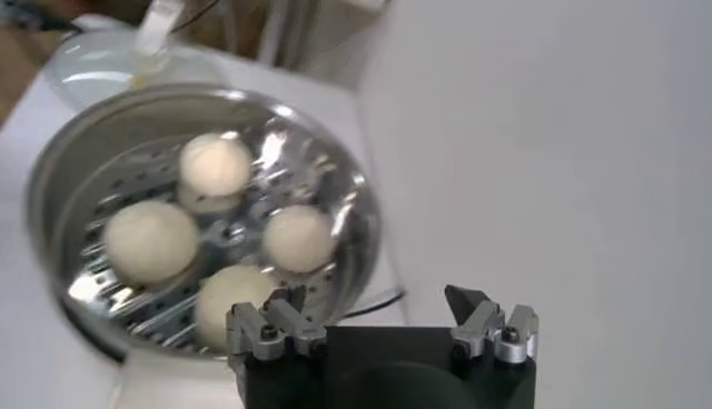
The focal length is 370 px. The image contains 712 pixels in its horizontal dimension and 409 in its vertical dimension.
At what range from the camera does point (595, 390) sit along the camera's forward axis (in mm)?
296

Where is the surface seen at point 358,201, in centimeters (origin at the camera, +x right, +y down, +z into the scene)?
(-0.2, -0.5, 44.4)

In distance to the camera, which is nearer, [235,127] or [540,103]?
[540,103]

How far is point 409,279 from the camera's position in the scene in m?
0.601

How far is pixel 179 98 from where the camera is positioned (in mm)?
397

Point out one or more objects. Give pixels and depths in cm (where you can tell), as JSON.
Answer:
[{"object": "baozi", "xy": [150, 240]}, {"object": "steamer", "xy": [358, 210], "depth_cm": 44.1}]

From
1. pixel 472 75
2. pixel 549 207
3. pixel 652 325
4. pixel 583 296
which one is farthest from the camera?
pixel 472 75

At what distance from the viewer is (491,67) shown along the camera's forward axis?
0.497 m

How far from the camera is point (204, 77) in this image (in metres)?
0.680

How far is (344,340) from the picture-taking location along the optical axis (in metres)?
0.155

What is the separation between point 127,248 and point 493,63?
485 mm

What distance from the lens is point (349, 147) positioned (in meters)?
0.723

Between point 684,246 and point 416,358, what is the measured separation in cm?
23.5

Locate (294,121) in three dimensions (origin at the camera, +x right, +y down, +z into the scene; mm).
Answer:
(-82, -105, 453)

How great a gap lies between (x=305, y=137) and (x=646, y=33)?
35.1 cm

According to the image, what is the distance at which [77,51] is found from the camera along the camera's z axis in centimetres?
61.6

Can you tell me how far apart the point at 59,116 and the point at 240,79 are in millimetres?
298

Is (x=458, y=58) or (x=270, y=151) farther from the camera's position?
(x=458, y=58)
